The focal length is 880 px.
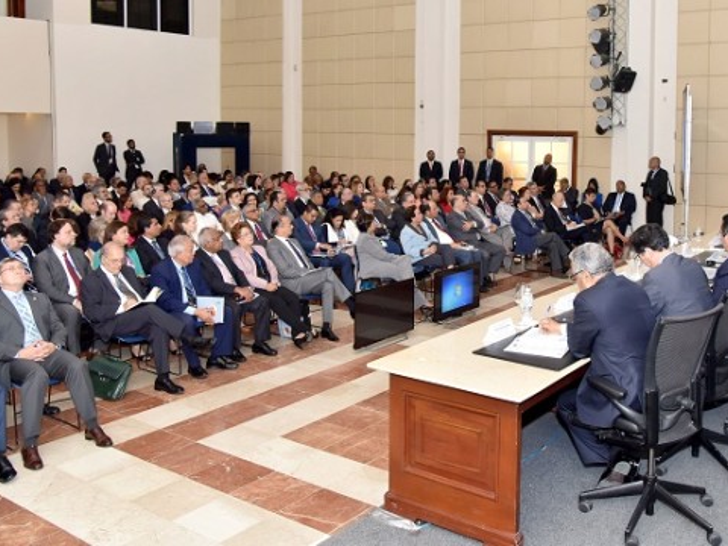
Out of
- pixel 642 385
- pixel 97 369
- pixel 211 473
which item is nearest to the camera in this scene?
pixel 642 385

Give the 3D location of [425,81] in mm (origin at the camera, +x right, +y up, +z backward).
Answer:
(1229, 3835, -17669)

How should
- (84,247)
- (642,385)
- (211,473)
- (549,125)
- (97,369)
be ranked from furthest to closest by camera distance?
(549,125), (84,247), (97,369), (211,473), (642,385)

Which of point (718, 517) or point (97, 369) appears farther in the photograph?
point (97, 369)

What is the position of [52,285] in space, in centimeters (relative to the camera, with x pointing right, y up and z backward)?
(-254, -11, -726)

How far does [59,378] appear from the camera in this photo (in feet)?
19.5

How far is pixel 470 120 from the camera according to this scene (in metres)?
17.5

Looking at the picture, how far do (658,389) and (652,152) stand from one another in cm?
1183

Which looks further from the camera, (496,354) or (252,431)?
(252,431)

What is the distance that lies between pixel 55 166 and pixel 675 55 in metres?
12.0

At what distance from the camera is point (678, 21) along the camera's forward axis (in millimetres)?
14794

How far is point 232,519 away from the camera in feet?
15.8

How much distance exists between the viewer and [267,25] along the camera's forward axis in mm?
19837

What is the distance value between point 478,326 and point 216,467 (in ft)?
6.08

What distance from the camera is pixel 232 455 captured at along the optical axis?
573 cm

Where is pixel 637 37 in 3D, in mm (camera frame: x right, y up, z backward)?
(4678, 4030, -15039)

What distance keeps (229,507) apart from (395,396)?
1.18 m

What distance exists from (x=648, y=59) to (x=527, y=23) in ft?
8.11

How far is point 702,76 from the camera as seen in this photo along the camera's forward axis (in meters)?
14.7

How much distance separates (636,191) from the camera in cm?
1548

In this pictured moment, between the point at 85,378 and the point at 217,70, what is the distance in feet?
52.5

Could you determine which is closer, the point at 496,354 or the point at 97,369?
the point at 496,354

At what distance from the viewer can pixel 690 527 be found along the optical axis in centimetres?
456
